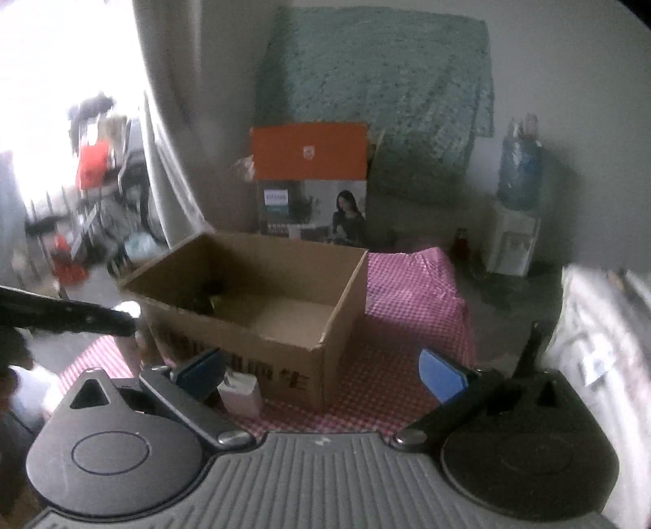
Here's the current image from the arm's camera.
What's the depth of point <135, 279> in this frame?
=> 374 millimeters
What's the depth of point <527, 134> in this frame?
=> 1135 millimeters
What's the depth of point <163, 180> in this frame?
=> 1276 millimeters
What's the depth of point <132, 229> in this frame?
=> 1571 millimeters
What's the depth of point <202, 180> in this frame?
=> 1282 millimeters
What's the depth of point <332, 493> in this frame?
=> 42 millimeters
